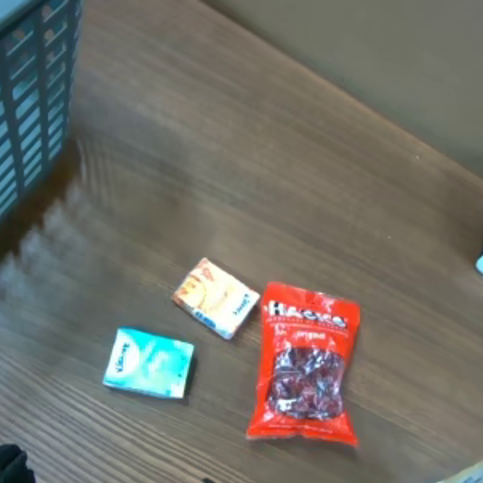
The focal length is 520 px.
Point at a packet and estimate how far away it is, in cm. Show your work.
Position in the image: (309, 320)
Edges: (302, 435), (311, 292)
Apparent size = sqrt((311 - 302)**2 + (435 - 292)**2) = 143 px
Real size ~ 15.5 cm
Distance from the camera = focal length * real size / apparent size = 520 * 15.5 / 143 = 56.4 cm
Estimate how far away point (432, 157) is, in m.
0.72
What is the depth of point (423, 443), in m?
0.57
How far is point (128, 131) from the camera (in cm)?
58.2
